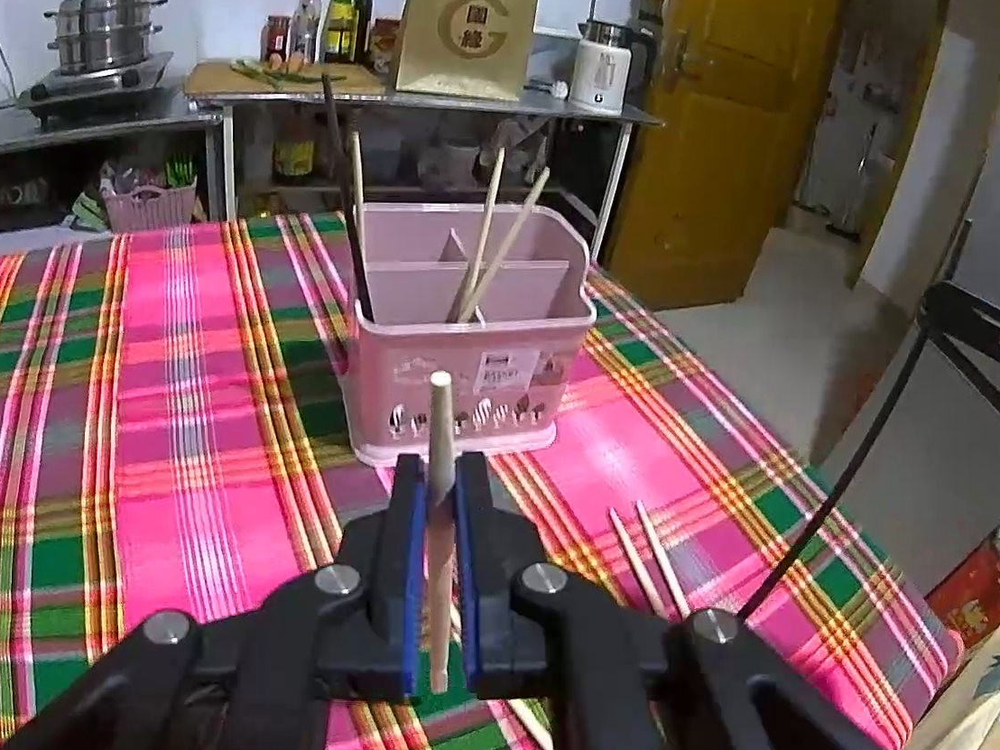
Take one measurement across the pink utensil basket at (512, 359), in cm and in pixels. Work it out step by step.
Physical span ≈ 14.2 cm
Edge pixels: (349, 335), (585, 335)
Span in pixels = 585 - 349 = 236 px
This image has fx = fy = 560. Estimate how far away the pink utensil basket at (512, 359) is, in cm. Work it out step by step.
Distance from the camera = focal length · physical span / span in pixels = 560 · 14.2 / 236 = 33.7 cm
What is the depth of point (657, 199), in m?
1.595
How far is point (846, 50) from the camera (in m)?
2.525
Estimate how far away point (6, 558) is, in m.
0.239
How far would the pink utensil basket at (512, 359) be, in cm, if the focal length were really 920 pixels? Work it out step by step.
Distance from the camera = focal length · physical span / span in pixels = 920 · 14.2 / 236 = 55.4 cm
